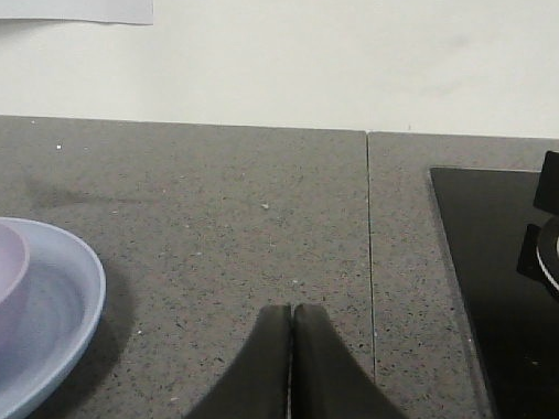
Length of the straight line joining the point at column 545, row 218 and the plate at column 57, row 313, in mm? ~384 millimeters
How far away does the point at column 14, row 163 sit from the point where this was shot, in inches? Looks like 23.0 inches.
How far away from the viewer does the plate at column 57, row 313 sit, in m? I'd estimate 0.347 meters.
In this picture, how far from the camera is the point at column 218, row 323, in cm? I'd estimate 34.8 centimeters.
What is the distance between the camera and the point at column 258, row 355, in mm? I'd say 92 millimeters.
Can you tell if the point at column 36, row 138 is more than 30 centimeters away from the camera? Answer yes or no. Yes.
